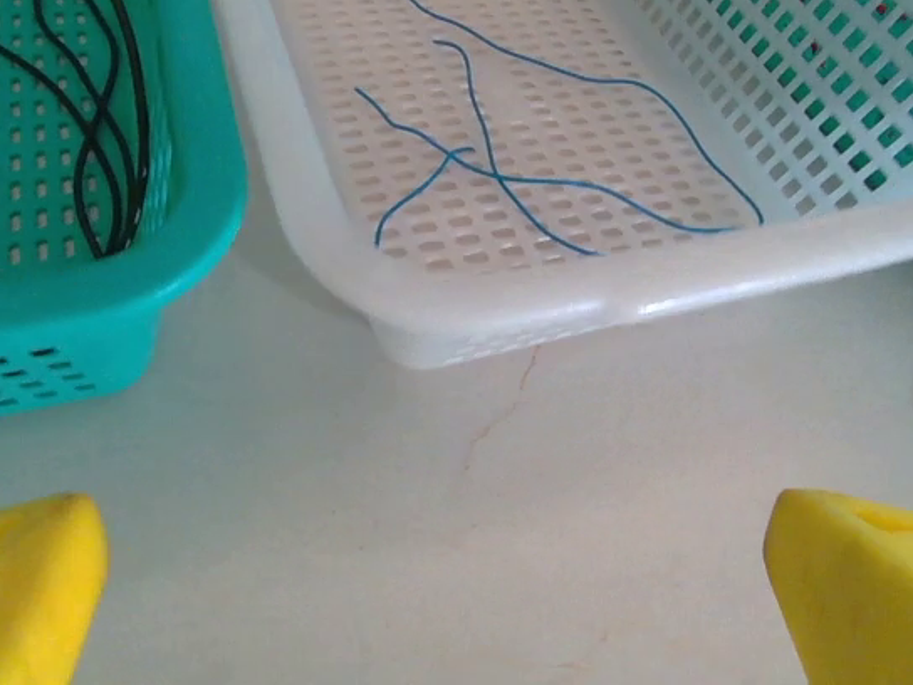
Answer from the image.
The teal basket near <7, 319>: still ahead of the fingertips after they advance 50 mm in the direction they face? no
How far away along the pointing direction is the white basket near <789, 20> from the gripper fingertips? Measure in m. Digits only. 0.243
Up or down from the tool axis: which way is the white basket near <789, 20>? up
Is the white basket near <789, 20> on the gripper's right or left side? right
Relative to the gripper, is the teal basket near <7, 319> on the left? yes
